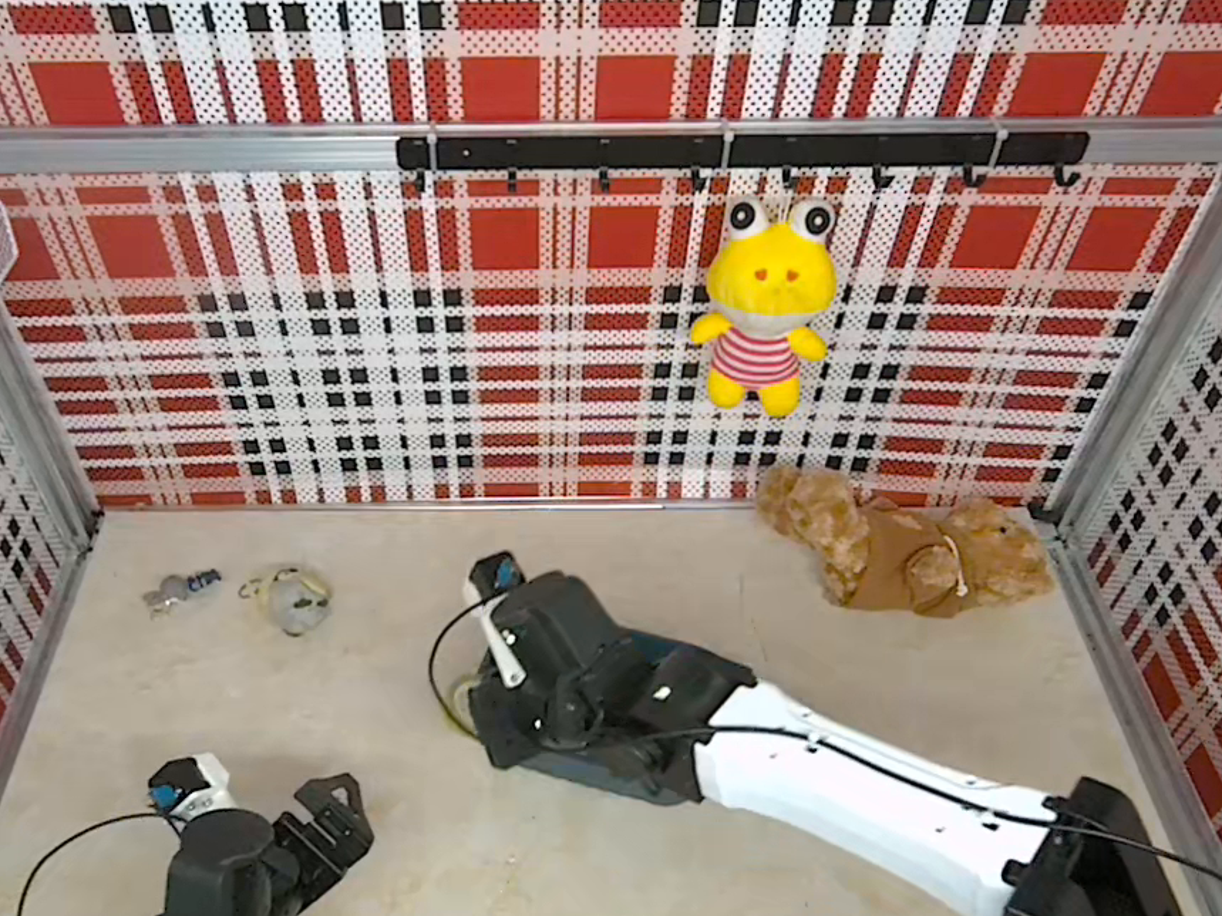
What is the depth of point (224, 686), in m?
1.097
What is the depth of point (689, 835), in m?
0.985
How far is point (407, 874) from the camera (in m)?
0.947
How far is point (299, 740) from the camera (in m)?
1.048
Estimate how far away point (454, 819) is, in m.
0.986
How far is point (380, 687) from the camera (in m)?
1.081
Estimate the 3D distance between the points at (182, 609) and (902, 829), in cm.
85.7
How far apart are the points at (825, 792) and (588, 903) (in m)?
0.434
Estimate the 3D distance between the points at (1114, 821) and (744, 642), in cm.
63.6
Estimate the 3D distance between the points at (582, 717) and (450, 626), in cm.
10.5
